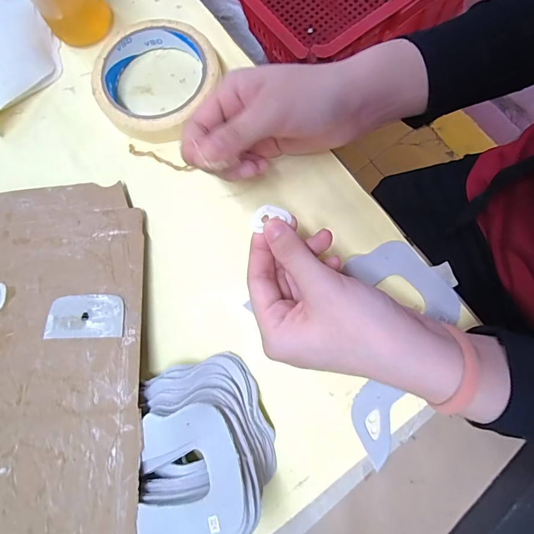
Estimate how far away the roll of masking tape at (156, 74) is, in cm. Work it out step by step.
Edges: (194, 27), (121, 132)
Physical size ≈ 10.1 cm
Size in pixels = √((194 − 121)² + (132 − 27)²) = 128 px
Focal length ≈ 390 px
Distance = focal length × physical size ÷ size in pixels = 390 × 10.1 ÷ 128 = 30.8 cm
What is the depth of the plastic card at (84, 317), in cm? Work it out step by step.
Edges: (46, 317), (124, 316)
Physical size ≈ 5.2 cm
Size in pixels = √((124 − 46)² + (317 − 316)²) = 78 px
Distance = focal length × physical size ÷ size in pixels = 390 × 5.2 ÷ 78 = 26.0 cm
